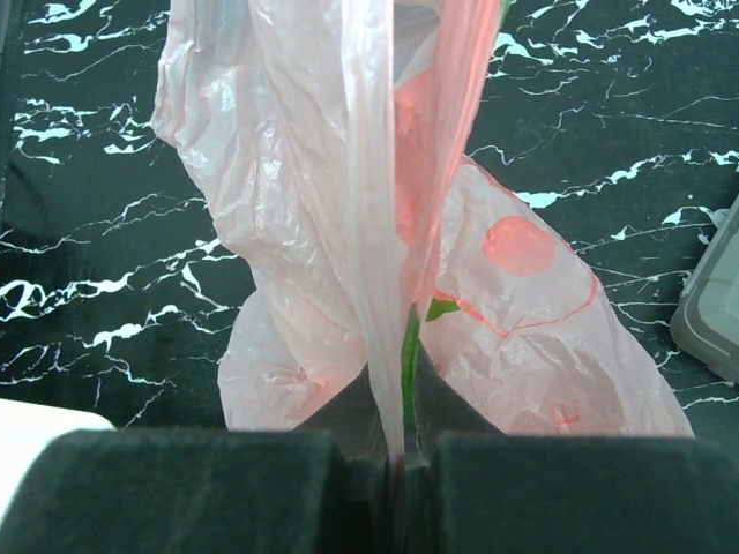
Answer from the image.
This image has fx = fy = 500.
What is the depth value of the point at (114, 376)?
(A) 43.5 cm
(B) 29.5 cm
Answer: B
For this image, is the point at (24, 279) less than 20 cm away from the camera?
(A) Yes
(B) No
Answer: B
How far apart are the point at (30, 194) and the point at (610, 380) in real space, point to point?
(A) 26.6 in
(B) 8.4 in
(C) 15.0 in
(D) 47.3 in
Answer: C
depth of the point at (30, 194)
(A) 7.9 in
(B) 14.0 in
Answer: B
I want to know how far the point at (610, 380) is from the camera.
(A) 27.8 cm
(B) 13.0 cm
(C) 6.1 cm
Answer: B
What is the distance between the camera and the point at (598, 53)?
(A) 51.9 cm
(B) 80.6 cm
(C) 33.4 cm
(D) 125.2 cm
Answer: C
